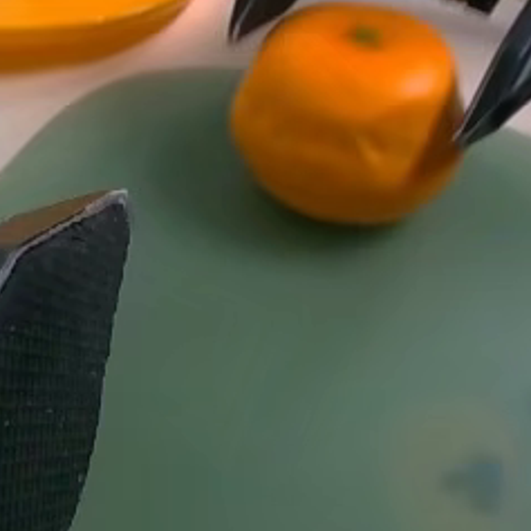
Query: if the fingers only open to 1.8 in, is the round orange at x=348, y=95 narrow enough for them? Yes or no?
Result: no
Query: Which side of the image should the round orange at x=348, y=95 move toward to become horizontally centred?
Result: left
